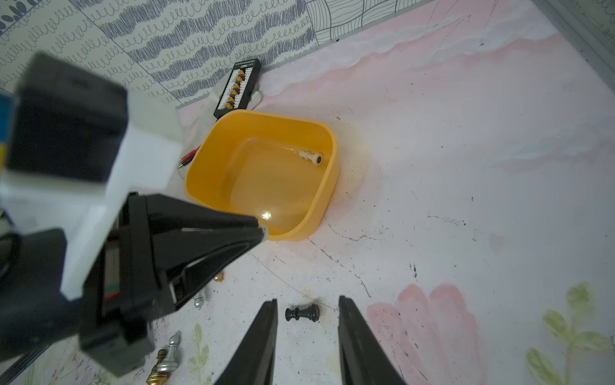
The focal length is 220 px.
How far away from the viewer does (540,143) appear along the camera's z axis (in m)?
0.247

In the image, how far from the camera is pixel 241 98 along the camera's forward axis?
0.449 m

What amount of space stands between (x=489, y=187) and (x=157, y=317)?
0.328 meters

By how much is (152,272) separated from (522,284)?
0.309m

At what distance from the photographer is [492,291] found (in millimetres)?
213

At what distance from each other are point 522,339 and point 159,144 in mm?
310

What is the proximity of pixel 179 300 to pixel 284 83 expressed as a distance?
1.381ft

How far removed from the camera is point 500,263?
220 millimetres

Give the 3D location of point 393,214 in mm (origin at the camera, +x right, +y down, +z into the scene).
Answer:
(115, 32, 277)

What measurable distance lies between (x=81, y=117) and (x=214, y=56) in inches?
21.18

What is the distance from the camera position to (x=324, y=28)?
0.463 metres

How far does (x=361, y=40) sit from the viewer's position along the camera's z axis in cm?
42.4

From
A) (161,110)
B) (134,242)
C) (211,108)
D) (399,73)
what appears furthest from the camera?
(211,108)

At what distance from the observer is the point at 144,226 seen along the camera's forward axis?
0.127m

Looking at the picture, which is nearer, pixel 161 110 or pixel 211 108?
pixel 161 110

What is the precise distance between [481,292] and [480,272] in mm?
18

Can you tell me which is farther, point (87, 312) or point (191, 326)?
point (191, 326)

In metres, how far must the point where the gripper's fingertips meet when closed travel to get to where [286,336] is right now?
0.212

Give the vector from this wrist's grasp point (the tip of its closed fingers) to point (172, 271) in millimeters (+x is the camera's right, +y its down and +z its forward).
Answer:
(-78, -5, 31)

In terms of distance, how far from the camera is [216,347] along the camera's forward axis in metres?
0.295

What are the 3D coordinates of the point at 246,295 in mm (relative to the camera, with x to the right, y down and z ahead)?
(-82, 143, 308)

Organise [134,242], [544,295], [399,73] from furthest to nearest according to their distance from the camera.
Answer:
1. [399,73]
2. [544,295]
3. [134,242]

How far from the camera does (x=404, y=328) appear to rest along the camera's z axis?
8.97 inches

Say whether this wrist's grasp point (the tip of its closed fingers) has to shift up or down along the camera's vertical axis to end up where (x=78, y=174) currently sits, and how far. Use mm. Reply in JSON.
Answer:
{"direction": "up", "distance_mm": 55}

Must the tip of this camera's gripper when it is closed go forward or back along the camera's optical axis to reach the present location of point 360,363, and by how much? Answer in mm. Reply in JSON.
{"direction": "back", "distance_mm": 32}

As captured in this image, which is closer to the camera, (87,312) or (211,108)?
(87,312)

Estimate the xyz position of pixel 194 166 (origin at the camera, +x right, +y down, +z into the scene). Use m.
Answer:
(-0.187, -0.034, 0.367)
